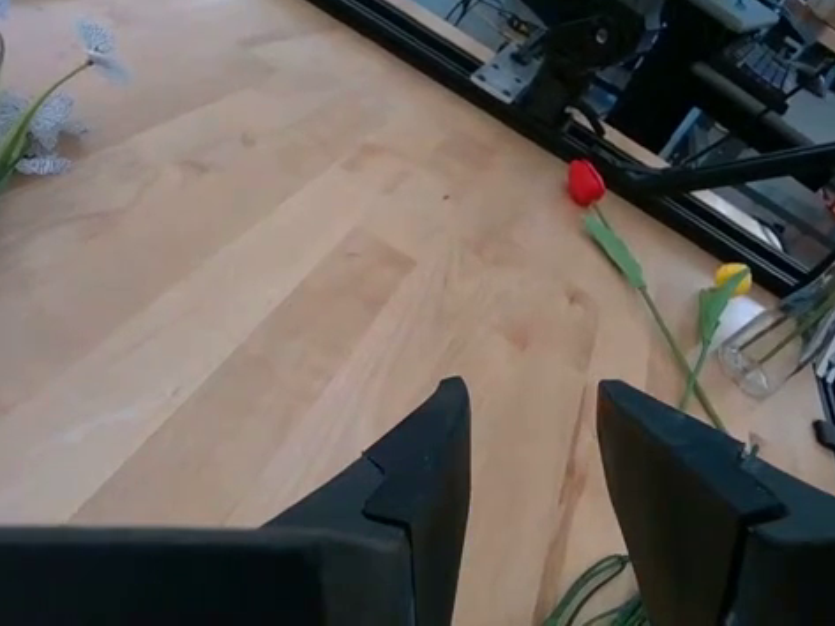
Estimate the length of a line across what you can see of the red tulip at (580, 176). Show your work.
True size: about 4.8 cm
Edges: (573, 161), (594, 203)
Size in the image = sqrt((594 - 573)^2 + (203 - 161)^2) = 47 px
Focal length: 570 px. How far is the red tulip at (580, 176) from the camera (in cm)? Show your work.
Distance from the camera = focal length * true size / size in the image = 570 * 4.8 / 47 = 58.2 cm
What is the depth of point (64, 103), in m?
0.310
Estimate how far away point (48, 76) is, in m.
0.352
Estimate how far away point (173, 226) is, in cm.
31.8
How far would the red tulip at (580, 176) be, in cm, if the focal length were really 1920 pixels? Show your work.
Distance from the camera = focal length * true size / size in the image = 1920 * 4.8 / 47 = 196.1 cm
